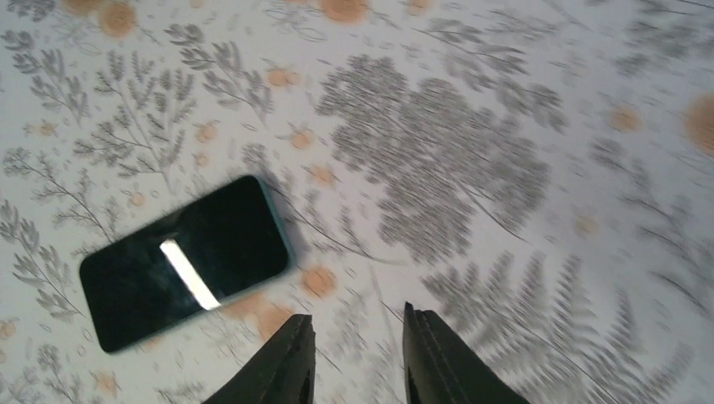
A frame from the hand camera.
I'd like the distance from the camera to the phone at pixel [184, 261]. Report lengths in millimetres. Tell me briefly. 233 millimetres, roughly.
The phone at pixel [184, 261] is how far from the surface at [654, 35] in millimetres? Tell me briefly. Looks like 320 millimetres.
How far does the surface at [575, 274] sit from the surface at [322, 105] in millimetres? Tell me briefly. Around 186 millimetres, point to point.
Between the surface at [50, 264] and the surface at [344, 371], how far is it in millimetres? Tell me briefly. roughly 225 millimetres
